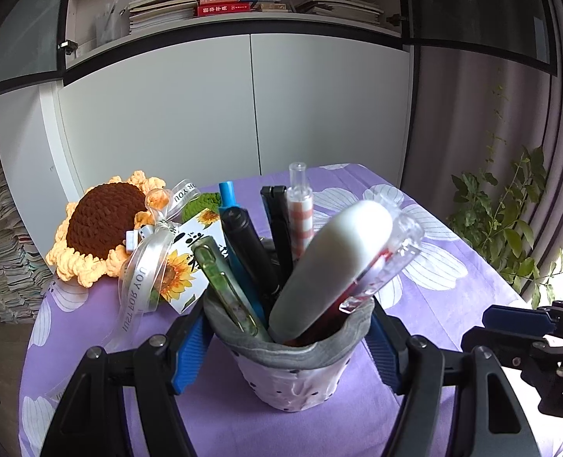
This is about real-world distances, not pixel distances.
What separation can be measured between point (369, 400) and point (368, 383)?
14 mm

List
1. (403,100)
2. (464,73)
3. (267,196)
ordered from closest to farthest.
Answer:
(267,196) → (464,73) → (403,100)

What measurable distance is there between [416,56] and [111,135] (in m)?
0.951

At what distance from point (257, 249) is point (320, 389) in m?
0.082

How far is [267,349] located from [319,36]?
2.222 feet

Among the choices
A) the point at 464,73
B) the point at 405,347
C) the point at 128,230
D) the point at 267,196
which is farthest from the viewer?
the point at 464,73

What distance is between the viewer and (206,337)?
0.096 metres

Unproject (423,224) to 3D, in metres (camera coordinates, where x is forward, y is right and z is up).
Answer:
(0.288, 0.195, 0.007)

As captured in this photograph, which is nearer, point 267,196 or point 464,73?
point 267,196

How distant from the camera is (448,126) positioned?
0.578 m

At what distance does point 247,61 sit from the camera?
466 mm

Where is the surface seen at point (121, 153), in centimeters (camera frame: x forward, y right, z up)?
(48.3, -40.8, 19.0)

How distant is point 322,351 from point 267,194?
0.062 meters

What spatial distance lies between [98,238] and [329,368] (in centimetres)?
26.8

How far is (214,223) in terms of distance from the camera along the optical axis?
253 millimetres

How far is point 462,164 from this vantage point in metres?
0.569

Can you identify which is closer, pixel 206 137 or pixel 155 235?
pixel 155 235

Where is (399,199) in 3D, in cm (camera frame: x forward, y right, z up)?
(34.0, 18.5, 4.7)

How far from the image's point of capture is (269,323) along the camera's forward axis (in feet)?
0.298

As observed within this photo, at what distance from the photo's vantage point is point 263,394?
0.112 metres

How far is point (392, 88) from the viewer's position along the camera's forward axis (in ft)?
1.980

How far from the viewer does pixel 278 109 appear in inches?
22.10

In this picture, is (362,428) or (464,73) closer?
(362,428)
